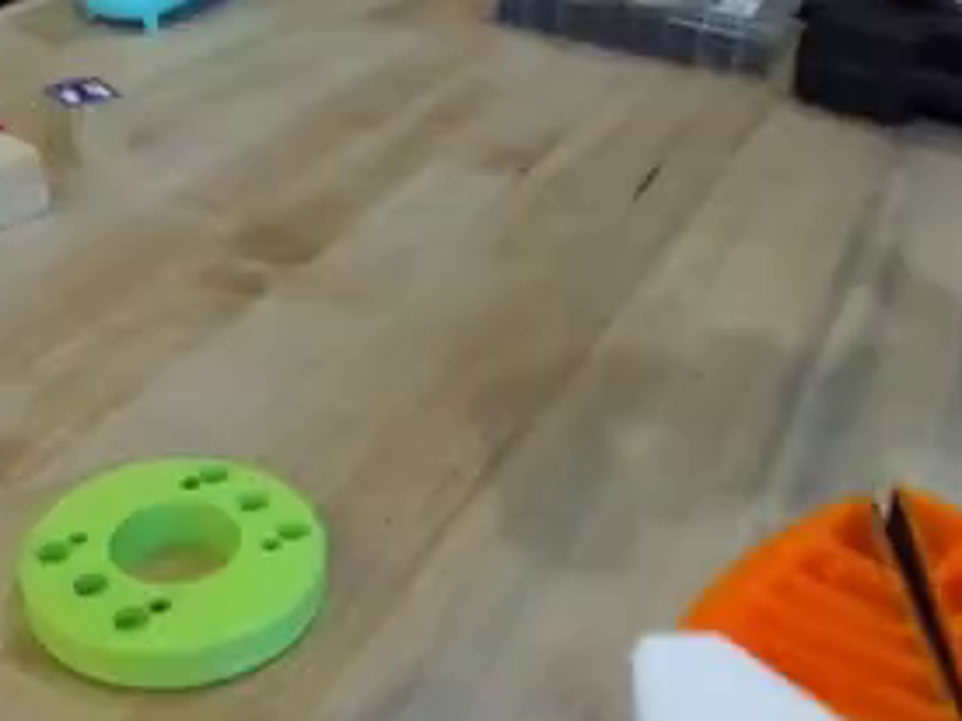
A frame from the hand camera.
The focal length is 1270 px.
**Any idea how wide the lime green disc at pixel 176,551 is?**
8.6 centimeters

